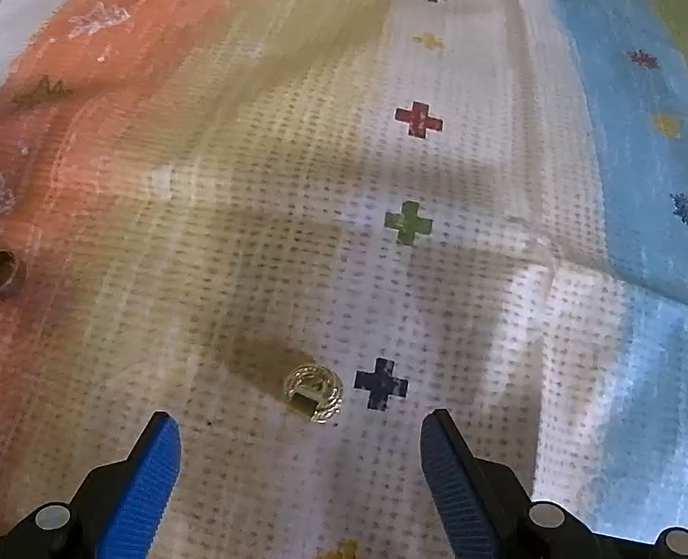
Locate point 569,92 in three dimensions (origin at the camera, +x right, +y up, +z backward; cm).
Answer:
(11.6, 9.6, -21.6)

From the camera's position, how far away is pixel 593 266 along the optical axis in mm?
167

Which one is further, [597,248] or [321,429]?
[597,248]

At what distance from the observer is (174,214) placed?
17.1 centimetres

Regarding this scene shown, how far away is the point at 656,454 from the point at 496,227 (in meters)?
0.102

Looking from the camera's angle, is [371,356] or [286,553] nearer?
[286,553]

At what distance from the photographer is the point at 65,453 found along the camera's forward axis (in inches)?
5.22

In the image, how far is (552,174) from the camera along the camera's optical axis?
0.188 meters

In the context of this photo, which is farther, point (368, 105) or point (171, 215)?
point (368, 105)

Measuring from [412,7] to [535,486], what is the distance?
0.241 metres

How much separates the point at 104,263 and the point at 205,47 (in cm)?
12.5

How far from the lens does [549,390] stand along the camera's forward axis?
0.146m

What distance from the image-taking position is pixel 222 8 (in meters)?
0.234

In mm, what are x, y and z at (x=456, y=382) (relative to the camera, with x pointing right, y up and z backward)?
(36, -32, -147)

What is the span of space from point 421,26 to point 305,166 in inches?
4.68

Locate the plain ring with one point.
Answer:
[4, 272]

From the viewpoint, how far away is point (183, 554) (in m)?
0.122

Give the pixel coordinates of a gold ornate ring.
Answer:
[313, 394]

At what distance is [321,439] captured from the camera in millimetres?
140
